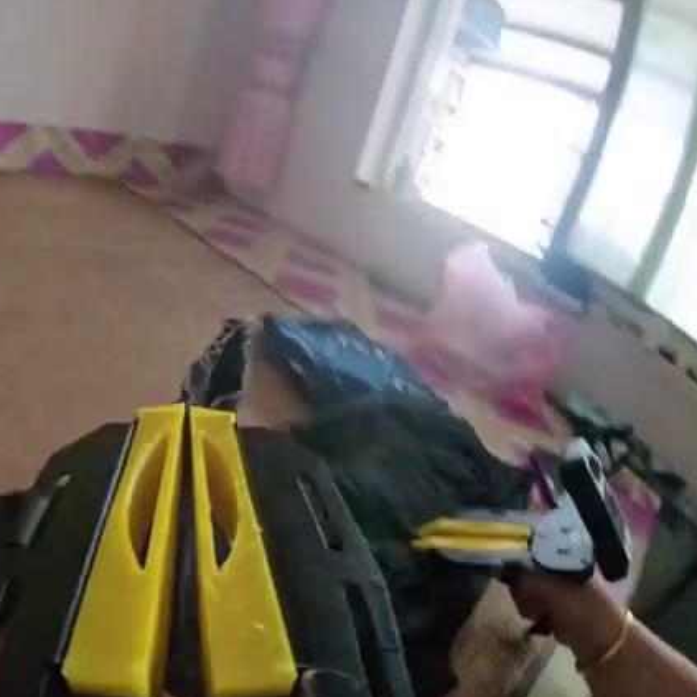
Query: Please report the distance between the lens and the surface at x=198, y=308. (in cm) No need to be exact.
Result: Approx. 94 cm.
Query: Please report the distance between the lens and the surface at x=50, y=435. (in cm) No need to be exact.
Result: Approx. 46 cm.
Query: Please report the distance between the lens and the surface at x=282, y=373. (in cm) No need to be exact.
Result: Approx. 83 cm.
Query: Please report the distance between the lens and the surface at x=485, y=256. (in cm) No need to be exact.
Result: Approx. 121 cm.
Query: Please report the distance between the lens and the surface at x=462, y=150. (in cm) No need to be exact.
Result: Approx. 180 cm.
